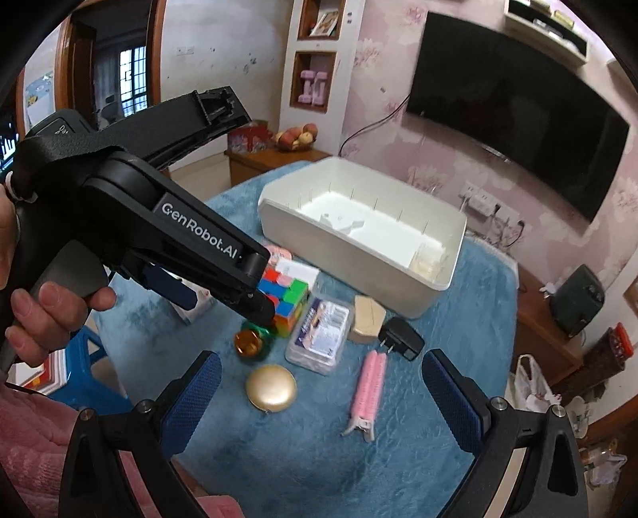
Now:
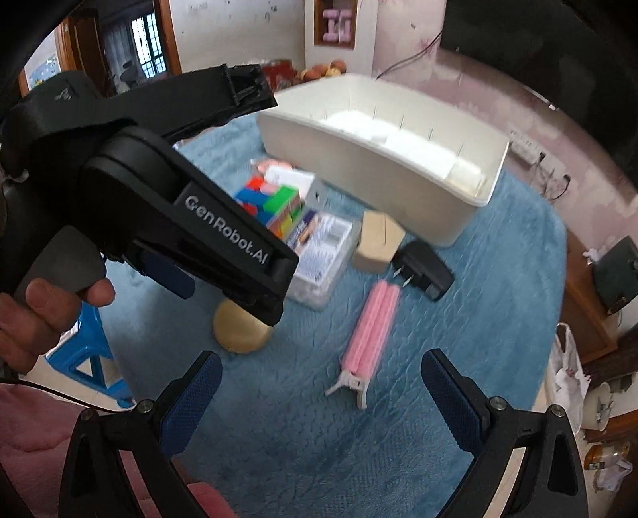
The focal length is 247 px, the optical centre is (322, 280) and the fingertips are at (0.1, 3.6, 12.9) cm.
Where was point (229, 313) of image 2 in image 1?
[259, 381]
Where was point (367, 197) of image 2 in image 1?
[354, 283]
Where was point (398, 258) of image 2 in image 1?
[383, 332]
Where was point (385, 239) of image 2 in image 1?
[372, 319]
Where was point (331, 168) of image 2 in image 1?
[323, 256]
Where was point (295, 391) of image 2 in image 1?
[318, 435]
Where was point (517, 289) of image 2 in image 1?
[475, 341]
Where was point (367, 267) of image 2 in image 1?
[360, 340]
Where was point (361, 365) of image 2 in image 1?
[366, 411]
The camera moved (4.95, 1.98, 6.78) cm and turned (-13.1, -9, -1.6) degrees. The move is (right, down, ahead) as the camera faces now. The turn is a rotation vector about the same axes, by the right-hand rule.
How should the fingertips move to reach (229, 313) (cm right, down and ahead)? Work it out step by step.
Same point in image 1: (259, 381)
Lens distortion: small
Without the rotation = (259, 381) rotated by (13.1, 9, 1.6) degrees = (300, 317)
Shift in x = 300 - 229 = 71 px
Pixels from centre = 300 - 322 = -22 px
Depth = (focal length * move right - pixels from centre * move ahead) / shift = (247 * 4.95 - (-22) * 6.78) / 71 = (1222.65 - (-149.16)) / 71 = 1371.81 / 71 = 19.3 cm
Right of the camera: about -7.7 cm
Down from the camera: about 2.7 cm
From the fingertips = (right, down, depth) - fingertips = (-7.7, 2.7, 19.3) - (0.1, 3.6, 12.9) = (-7.8, -0.9, 6.4) cm
Between the fingers? no
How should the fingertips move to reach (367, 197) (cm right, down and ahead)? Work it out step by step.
Same point in image 1: (354, 283)
Lens distortion: too large to triangulate
Depth by eye: about 25.9 cm
Right of the camera: about 4.9 cm
Down from the camera: about -9.2 cm
From the fingertips = (right, down, depth) - fingertips = (4.9, -9.2, 25.9) - (0.1, 3.6, 12.9) = (4.8, -12.8, 13.0) cm
Between the fingers? no
